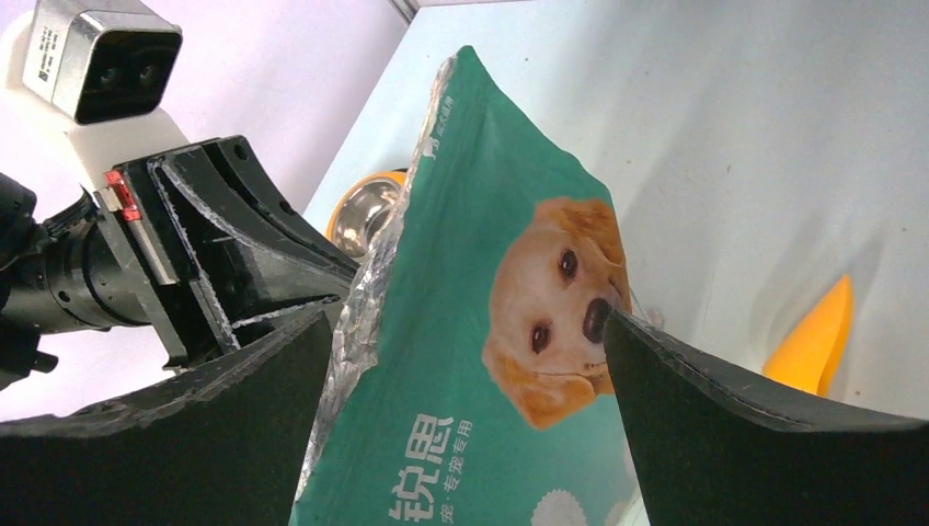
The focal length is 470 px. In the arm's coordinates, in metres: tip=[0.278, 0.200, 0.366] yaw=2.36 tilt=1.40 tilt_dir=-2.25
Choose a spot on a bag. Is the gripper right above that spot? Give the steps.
Bag: pixel (476, 441)
Going straight down, the gripper lands at: (568, 383)
Error right in the picture ≈ -0.028 m
Error up in the picture ≈ -0.028 m
Picture right, in the arm's axes = (cos(yaw), sin(yaw)) = (cos(2.36), sin(2.36)) = (-0.710, 0.704)
Picture up, in the arm's axes = (-sin(yaw), cos(yaw)) = (-0.704, -0.710)
Move = error right × picture right + error up × picture up = -0.028 × (-0.710, 0.704) + (-0.028) × (-0.704, -0.710) = (0.040, 0.000) m
New position = tip + move = (0.278, 0.200) + (0.040, 0.000) = (0.318, 0.200) m
Distance to move = √(0.040² + 0.000²) = 0.040 m
Lined up (within 0.02 m)? 0.040 ≥ 0.02, so no
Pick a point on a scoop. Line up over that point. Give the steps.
Scoop: pixel (801, 366)
Going straight down, the gripper lands at: (568, 383)
Error right in the picture ≈ 0.112 m
Error up in the picture ≈ 0.042 m
Picture right, in the arm's axes = (cos(yaw), sin(yaw)) = (cos(2.36), sin(2.36)) = (-0.710, 0.704)
Picture up, in the arm's axes = (-sin(yaw), cos(yaw)) = (-0.704, -0.710)
Move = error right × picture right + error up × picture up = 0.112 × (-0.710, 0.704) + 0.042 × (-0.704, -0.710) = (-0.109, 0.049) m
New position = tip + move = (0.278, 0.200) + (-0.109, 0.049) = (0.169, 0.249) m
Distance to move = √((-0.109)² + 0.049²) = 0.120 m
Lined up already (within 0.02 m)? 0.120 ≥ 0.02, so no
